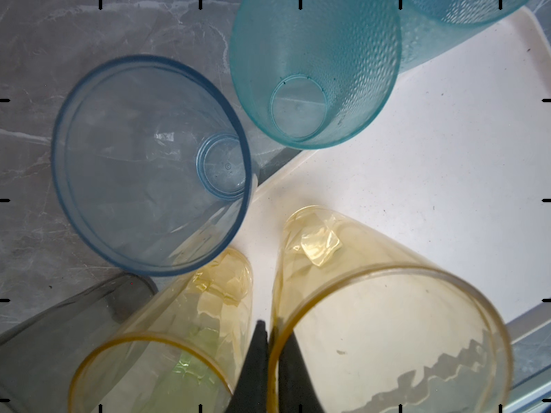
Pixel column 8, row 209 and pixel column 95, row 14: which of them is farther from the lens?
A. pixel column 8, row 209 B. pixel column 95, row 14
A. pixel column 8, row 209
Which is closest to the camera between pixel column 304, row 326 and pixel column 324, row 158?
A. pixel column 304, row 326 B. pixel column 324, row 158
A. pixel column 304, row 326
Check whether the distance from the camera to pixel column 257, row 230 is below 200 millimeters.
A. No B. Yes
A. No
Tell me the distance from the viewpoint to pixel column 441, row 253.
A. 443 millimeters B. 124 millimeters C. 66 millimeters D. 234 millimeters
D. 234 millimeters
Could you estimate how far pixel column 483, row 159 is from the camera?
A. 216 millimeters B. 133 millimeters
A. 216 millimeters
